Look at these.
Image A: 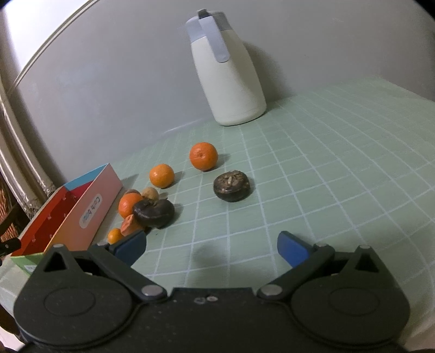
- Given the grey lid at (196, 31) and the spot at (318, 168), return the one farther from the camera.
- The grey lid at (196, 31).
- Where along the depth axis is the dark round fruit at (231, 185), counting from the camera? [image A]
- 217 millimeters.
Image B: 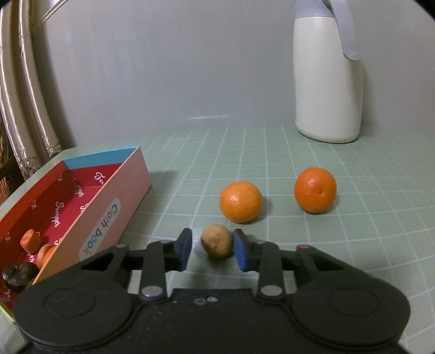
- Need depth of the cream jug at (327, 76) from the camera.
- 229 millimeters.
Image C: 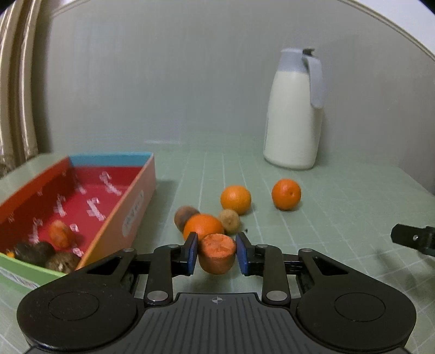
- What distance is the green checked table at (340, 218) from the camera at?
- 259 millimeters.
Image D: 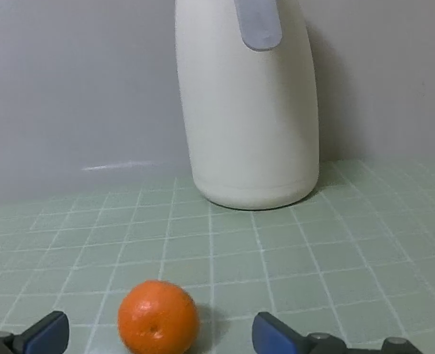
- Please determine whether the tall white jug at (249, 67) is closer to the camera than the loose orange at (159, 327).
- No.
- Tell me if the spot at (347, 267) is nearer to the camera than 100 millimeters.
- No.
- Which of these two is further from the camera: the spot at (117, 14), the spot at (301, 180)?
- The spot at (117, 14).
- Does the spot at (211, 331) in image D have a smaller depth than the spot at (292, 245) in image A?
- No.
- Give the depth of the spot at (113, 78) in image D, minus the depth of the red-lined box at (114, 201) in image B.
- 219 millimeters.
